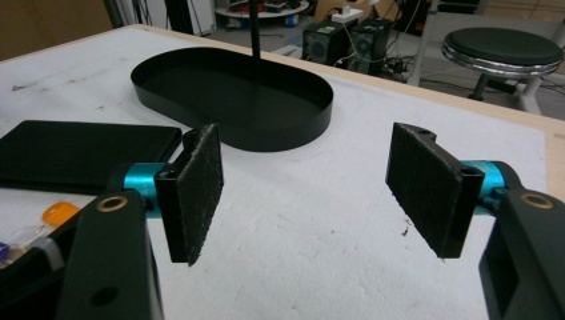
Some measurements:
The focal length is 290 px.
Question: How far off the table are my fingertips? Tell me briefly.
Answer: The tips are 11.3cm up.

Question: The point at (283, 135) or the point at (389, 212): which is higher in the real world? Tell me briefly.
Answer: It's the point at (283, 135).

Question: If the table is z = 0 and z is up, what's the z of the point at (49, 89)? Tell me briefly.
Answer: Its height is 0.0cm.

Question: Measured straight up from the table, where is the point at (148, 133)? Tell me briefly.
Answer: Its height is 1.8cm.

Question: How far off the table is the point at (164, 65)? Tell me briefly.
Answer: Its height is 1.5cm.

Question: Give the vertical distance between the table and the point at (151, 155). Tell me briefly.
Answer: It's 1.7cm up.

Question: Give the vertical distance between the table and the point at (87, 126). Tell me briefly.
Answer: Its height is 1.8cm.

